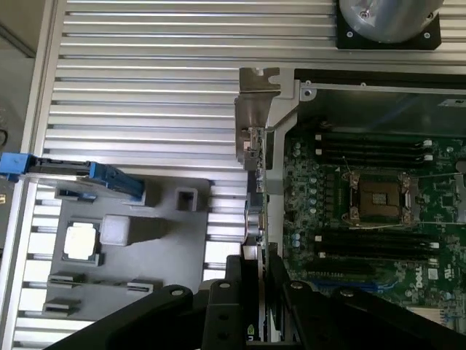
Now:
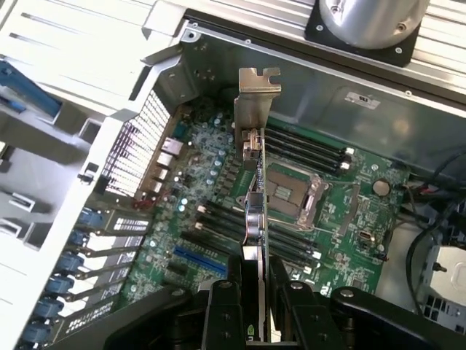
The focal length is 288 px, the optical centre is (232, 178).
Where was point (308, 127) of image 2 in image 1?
[380, 132]
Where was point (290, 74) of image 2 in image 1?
[394, 100]
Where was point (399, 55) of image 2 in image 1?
[429, 39]
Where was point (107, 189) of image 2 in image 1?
hidden
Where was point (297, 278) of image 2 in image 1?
[421, 270]
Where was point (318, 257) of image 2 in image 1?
[437, 246]
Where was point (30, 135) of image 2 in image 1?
[143, 226]
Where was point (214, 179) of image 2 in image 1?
[314, 206]
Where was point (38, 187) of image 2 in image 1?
[143, 268]
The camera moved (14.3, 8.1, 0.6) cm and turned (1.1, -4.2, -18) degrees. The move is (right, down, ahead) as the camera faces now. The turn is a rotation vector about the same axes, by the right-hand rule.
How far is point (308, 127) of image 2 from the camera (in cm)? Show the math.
Same point in image 1: (380, 132)
Lens distortion: small
Corrected for the turn = (380, 132) rotated by (-1.1, 4.2, 18) degrees = (414, 189)
Parallax in x = 414 - 308 = 106 px
Pixels from centre = 414 - 232 = 182 px
Depth = (focal length · move right - pixels from centre · move ahead) / parallax = (288 · 14.3 - 182 · 0.6) / 106 = (4118.4 - 109.2) / 106 = 4009.2 / 106 = 37.8 cm
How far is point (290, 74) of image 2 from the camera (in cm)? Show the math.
Same point in image 1: (394, 100)
Lens distortion: small
Corrected for the turn = (394, 100) rotated by (-1.1, 4.2, 18) degrees = (439, 162)
Parallax in x = 439 - 290 = 149 px
Pixels from centre = 439 - 232 = 207 px
Depth = (focal length · move right - pixels from centre · move ahead) / parallax = (288 · 14.3 - 207 · 0.6) / 149 = (4118.4 - 124.2) / 149 = 3994.2 / 149 = 26.8 cm
